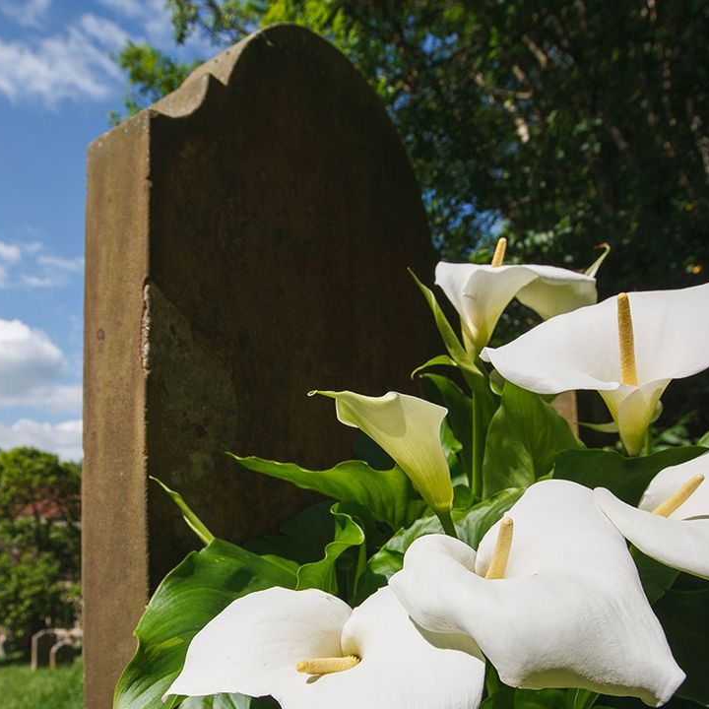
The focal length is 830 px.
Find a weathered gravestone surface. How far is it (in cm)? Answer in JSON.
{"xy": [233, 308], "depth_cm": 105.3}
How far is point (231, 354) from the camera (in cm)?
104.7
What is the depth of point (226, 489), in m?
1.02
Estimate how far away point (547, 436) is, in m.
0.92
